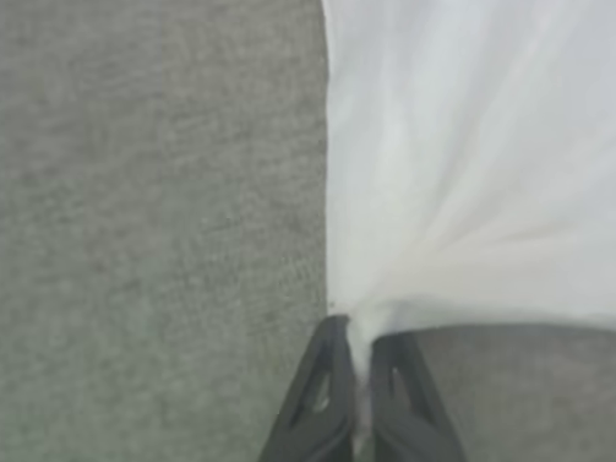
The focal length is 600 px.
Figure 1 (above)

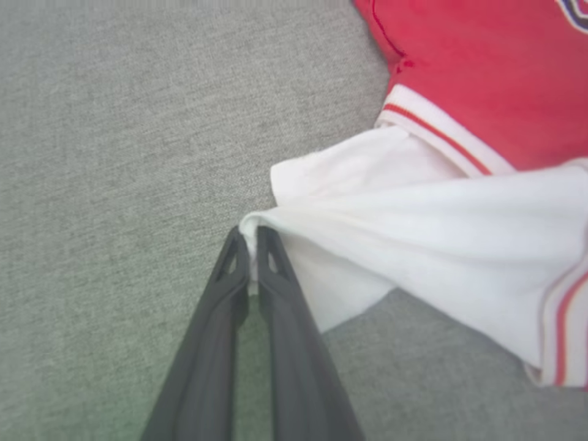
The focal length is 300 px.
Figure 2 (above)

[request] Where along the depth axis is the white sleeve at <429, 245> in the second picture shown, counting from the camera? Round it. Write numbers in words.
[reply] four inches
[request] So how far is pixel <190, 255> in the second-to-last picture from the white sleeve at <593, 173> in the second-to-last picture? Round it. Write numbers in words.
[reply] three inches
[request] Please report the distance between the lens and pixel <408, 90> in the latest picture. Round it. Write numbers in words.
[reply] five inches
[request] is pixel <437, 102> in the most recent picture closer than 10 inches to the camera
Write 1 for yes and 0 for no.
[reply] 1
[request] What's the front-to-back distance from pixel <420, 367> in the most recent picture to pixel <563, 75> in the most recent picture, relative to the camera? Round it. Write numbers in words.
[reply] one inch
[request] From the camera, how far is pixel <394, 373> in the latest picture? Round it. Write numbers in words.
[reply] four inches
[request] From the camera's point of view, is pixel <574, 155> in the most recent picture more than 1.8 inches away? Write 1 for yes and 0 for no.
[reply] 1
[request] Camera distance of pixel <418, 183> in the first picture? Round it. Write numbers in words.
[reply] four inches
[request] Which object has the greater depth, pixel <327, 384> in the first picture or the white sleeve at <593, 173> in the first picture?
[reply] the white sleeve at <593, 173> in the first picture
